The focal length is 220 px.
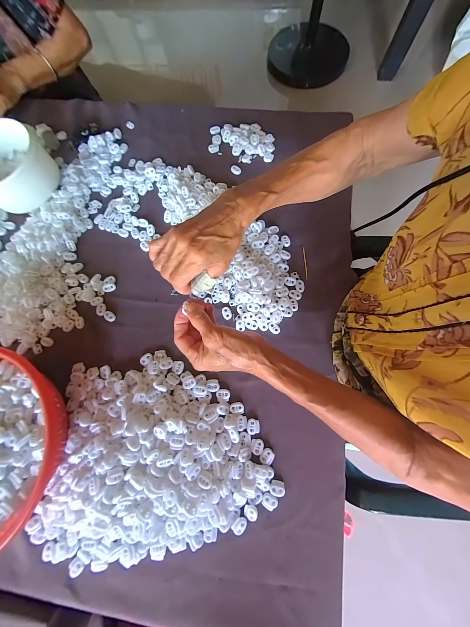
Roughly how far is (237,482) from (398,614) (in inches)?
65.86

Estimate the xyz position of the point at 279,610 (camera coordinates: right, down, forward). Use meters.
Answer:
(0.058, 0.388, 0.290)

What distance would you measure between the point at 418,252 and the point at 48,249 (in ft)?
1.88

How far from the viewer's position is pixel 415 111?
21.1 centimetres

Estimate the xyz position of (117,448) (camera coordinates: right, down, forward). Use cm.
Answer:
(-16.7, 19.3, 31.7)

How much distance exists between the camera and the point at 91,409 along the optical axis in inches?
13.53

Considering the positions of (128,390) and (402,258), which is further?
(128,390)

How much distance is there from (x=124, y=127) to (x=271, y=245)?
431 millimetres

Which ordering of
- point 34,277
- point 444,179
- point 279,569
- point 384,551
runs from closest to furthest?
point 444,179, point 279,569, point 34,277, point 384,551

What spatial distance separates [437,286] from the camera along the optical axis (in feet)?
0.71

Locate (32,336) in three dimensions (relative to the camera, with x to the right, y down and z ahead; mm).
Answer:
(-351, 40, 384)

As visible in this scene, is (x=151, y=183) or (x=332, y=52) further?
(x=332, y=52)

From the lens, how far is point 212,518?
0.30 metres

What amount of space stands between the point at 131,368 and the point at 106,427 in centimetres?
9.0

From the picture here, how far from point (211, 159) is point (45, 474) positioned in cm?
59.1

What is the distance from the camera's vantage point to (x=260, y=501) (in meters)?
0.32

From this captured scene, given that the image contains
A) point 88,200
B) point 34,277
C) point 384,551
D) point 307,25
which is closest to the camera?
point 34,277

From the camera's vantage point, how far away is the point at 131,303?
400mm

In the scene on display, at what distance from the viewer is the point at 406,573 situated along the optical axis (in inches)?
50.01

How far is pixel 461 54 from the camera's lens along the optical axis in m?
1.01

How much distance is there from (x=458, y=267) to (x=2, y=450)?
0.53 meters

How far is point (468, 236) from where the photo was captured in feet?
0.63
